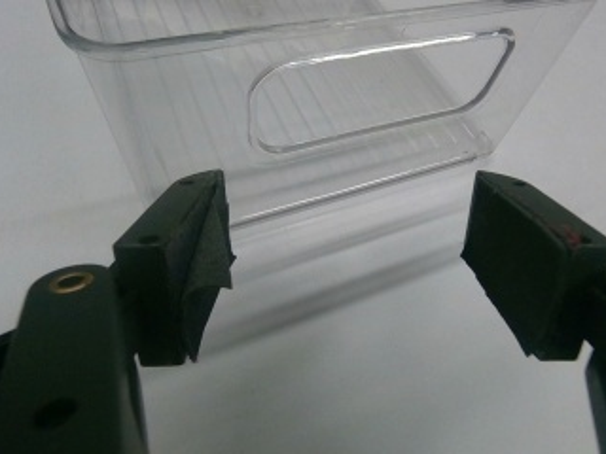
Q: Is the surface at (279, 269) less than 6 centimetres from the camera?
(A) Yes
(B) No
A: (B)
Q: how far away is the surface at (436, 186) from the camera in this shot
(A) 11.5 centimetres
(B) 17.7 centimetres
A: (B)
Q: If you stretched a string from the surface at (542, 118) straight to the surface at (279, 269), how long would it be?
(A) 16.4 centimetres
(B) 10.9 centimetres
A: (A)
Q: The surface at (542, 118) — depth?
(A) 41.6 centimetres
(B) 20.9 centimetres
A: (B)
Q: Give me the depth of the surface at (184, 156).
(A) 34.6 centimetres
(B) 7.0 centimetres
(C) 20.3 centimetres
(D) 11.9 centimetres
A: (D)
Q: Depth of the surface at (438, 261) from the viewer?
(A) 9.2 centimetres
(B) 15.8 centimetres
(C) 47.0 centimetres
(D) 27.3 centimetres
A: (B)
Q: Give me the depth of the surface at (487, 224).
(A) 5.2 centimetres
(B) 10.2 centimetres
A: (B)
Q: Let me know the depth of the surface at (584, 419).
(A) 3.5 centimetres
(B) 5.4 centimetres
(C) 8.4 centimetres
(D) 13.1 centimetres
A: (D)
